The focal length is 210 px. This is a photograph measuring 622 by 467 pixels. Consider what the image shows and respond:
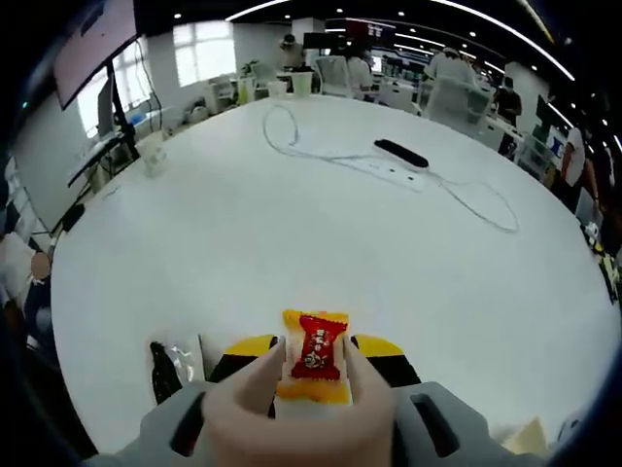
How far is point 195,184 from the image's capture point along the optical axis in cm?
29.4

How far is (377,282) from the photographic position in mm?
183

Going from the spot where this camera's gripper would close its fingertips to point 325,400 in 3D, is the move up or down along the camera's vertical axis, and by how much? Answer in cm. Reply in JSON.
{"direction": "down", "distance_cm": 6.0}

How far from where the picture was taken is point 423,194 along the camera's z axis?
0.911ft

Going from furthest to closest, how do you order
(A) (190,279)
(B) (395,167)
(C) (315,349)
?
(B) (395,167)
(A) (190,279)
(C) (315,349)

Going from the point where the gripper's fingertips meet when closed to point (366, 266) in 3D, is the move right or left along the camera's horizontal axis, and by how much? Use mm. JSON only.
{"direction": "right", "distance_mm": 39}

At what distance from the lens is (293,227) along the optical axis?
0.23 meters

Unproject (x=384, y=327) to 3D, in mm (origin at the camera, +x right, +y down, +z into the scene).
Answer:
(58, 73, 155)

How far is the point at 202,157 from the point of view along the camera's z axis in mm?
365

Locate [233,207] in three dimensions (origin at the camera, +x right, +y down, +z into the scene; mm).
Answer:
(-106, -43, 251)

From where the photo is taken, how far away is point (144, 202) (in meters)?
0.27

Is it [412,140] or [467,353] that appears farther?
[412,140]

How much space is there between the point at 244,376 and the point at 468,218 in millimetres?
330

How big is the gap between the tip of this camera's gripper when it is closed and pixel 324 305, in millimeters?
42

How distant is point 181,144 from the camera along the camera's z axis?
1.462ft

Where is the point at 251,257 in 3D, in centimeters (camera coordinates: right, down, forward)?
(-6.4, 1.7, 20.1)

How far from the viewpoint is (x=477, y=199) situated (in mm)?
280

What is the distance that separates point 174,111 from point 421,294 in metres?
5.01

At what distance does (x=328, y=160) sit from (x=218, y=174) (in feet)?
0.63

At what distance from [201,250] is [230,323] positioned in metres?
0.10

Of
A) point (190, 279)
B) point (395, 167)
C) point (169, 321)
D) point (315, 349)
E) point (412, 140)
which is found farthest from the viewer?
point (412, 140)

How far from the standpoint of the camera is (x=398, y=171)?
1.030 ft

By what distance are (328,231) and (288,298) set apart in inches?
3.47

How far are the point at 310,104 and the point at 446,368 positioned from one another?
0.81 meters

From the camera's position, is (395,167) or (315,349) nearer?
(315,349)

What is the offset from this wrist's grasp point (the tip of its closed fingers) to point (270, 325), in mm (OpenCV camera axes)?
(-48, 14, 28)

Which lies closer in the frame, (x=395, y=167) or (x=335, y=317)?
(x=335, y=317)
